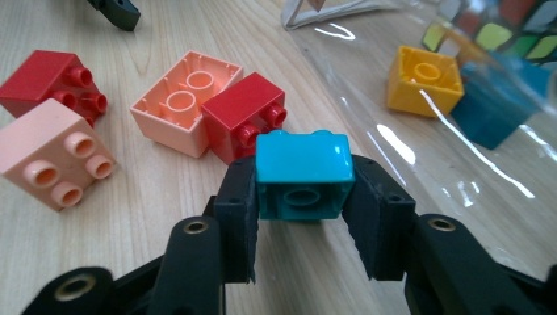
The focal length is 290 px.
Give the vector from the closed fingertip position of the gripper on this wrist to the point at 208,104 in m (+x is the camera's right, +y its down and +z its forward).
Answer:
(-0.037, -0.028, 0.003)

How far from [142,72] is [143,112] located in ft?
0.211

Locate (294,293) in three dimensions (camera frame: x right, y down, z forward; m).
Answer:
(0.006, 0.051, 0.107)

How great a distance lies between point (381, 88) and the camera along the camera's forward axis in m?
0.172

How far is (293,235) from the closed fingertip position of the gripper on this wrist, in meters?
0.027

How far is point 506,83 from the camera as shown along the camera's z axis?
138mm

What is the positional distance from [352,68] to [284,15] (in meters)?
0.064

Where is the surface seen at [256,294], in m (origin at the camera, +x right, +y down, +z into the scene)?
(-0.008, 0.051, 0.106)

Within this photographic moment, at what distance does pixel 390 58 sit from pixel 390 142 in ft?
0.236

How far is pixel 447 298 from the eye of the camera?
51 millimetres

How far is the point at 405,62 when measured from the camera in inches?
6.17

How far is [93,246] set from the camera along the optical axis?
4.48 inches

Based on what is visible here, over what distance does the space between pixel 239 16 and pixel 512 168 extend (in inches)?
7.76

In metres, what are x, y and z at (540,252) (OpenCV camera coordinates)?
(0.111, 0.040, 0.120)

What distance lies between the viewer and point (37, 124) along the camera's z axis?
108mm

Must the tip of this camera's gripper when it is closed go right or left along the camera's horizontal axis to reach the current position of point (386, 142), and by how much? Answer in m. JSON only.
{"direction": "right", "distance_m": 0.048}

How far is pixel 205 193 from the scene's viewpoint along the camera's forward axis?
5.07 inches

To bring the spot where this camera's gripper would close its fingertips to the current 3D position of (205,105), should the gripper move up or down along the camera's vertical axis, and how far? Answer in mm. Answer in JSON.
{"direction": "up", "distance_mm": 27}

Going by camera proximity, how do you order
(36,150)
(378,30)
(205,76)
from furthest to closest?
(378,30), (205,76), (36,150)

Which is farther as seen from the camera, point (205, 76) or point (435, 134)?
point (435, 134)

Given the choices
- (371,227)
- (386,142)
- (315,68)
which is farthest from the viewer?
(315,68)

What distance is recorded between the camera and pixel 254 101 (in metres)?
0.118

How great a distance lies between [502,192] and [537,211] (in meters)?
0.016

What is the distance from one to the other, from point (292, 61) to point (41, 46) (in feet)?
0.529

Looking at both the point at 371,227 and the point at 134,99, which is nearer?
the point at 371,227

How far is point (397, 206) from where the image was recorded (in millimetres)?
67

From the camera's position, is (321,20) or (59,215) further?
(321,20)
